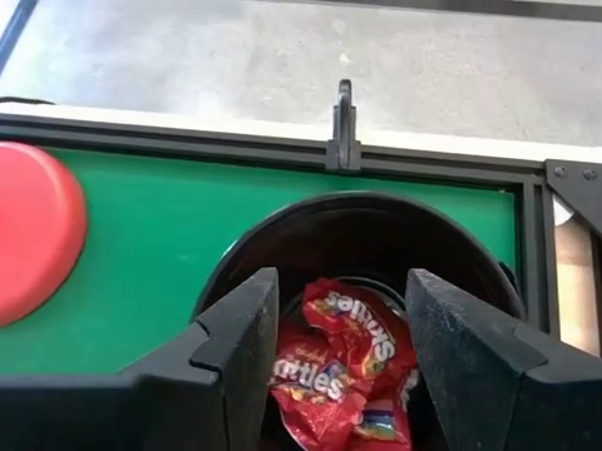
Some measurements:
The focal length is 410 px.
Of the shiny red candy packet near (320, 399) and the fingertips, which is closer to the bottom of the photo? the shiny red candy packet near (320, 399)
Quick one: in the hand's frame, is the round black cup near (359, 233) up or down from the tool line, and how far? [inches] down: 1.2
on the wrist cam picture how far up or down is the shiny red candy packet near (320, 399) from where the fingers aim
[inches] down: 4.6
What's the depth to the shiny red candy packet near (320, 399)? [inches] 9.0
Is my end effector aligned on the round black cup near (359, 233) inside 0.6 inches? no
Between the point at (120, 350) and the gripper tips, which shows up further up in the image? the gripper tips
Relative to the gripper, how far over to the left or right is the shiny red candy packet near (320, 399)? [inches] left: 0.3
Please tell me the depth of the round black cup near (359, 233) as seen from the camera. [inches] 9.0
